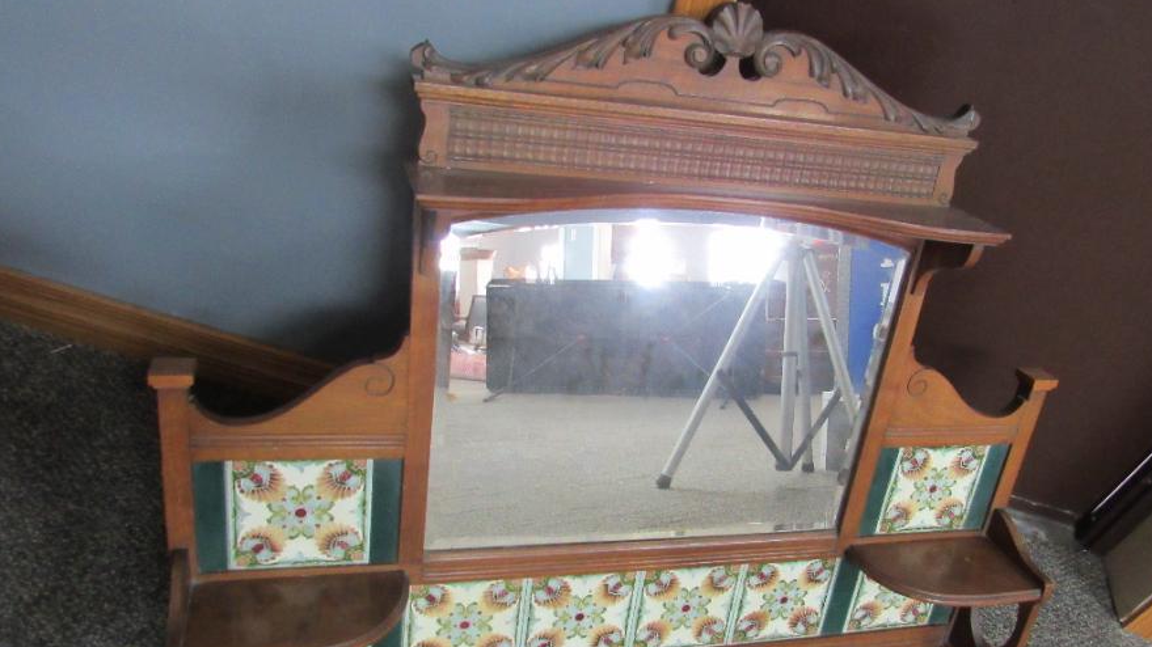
Give me the range from the camera to pixel x=49, y=449.
A) 1.5 m B) 3.1 m
Answer:
A)
3 m: is the beveled mirror glass farther than that from the camera?
A) Yes B) No
Answer:
B)
Looking at this photo, would you say pixel x=1016, y=235 is nearer to the camera than the carved wooden crest at x=690, y=111?
A) No B) Yes
Answer:
A)
depth of pixel x=1113, y=601 relative to pixel x=497, y=583, how much more
A) 0.8 m B) 0.3 m C) 0.5 m D) 1.3 m
Answer:
C)
